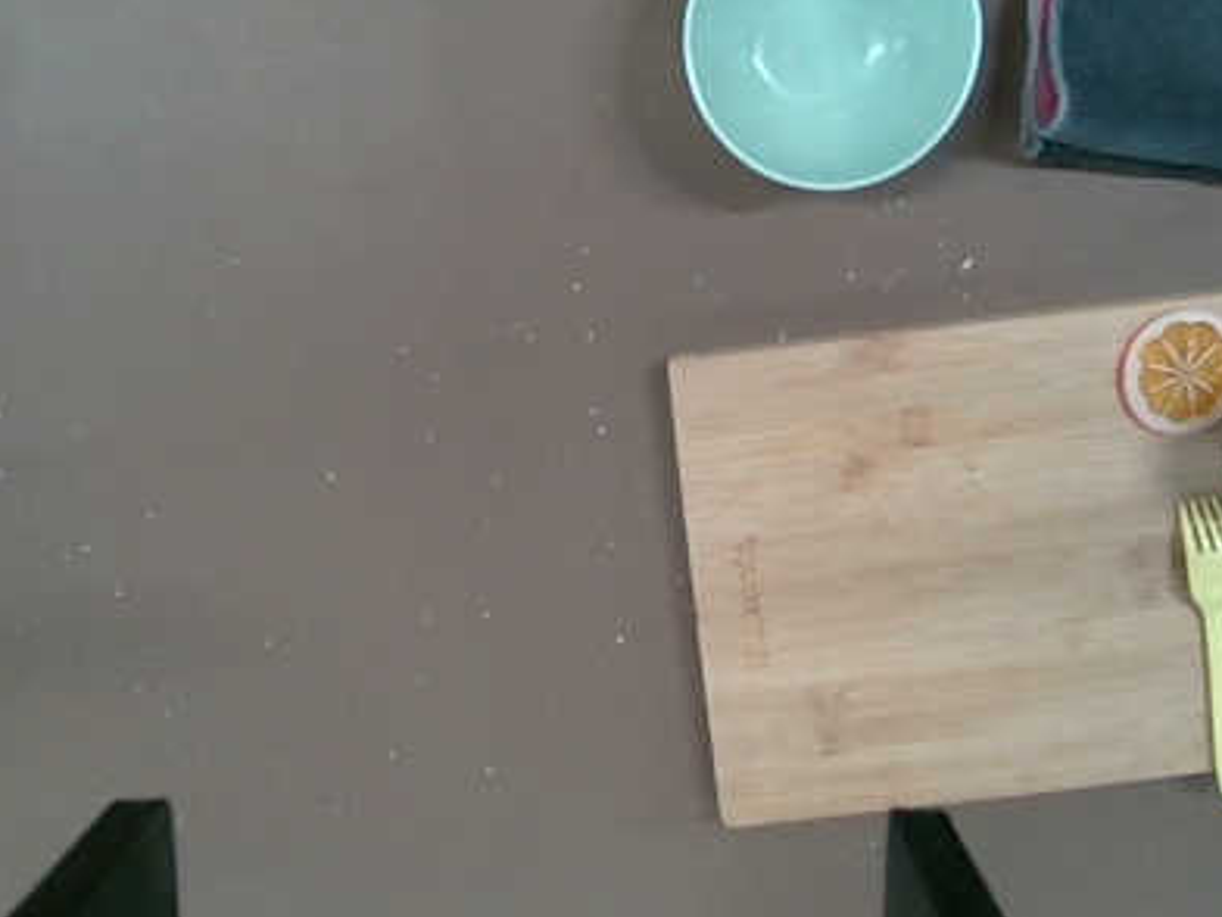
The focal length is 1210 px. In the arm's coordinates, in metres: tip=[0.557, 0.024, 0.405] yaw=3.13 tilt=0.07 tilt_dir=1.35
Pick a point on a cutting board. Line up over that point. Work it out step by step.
Cutting board: at (949, 619)
Spot straight below the gripper: (601, 368)
Offset right in the picture ≈ 0.164 m
Offset up in the picture ≈ -0.122 m
Picture right, in the arm's axes = (cos(yaw), sin(yaw)) = (cos(3.13), sin(3.13)) = (-1.000, 0.012)
Picture up, in the arm's axes = (-sin(yaw), cos(yaw)) = (-0.012, -1.000)
Move = offset right × picture right + offset up × picture up = 0.164 × (-1.000, 0.012) + (-0.122) × (-0.012, -1.000) = (-0.163, 0.124) m
New position = tip + move = (0.557, 0.024) + (-0.163, 0.124) = (0.394, 0.148) m
Length of the move = √((-0.163)² + 0.124²) = 0.205 m
Already lined up (within 0.02 m)? 0.205 ≥ 0.02, so no
